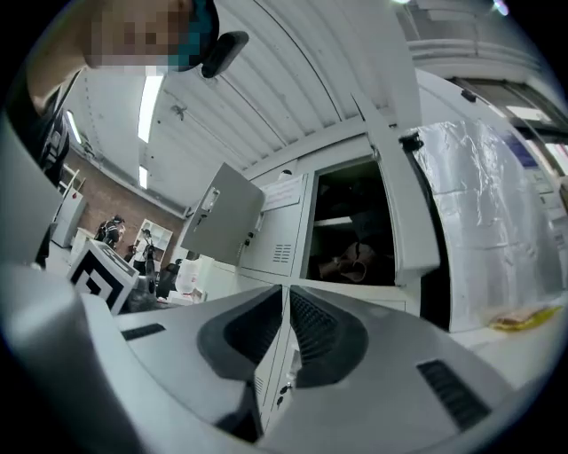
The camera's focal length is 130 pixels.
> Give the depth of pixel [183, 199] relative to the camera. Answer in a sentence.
The estimated depth of pixel [183, 199] from the camera is 371 centimetres.
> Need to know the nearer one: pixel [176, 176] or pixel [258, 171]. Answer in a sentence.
Looking at pixel [176, 176] and pixel [258, 171], the camera sits closer to pixel [258, 171].
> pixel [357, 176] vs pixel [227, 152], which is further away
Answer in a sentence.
In this photo, of pixel [357, 176] and pixel [227, 152], the more distant one is pixel [227, 152].
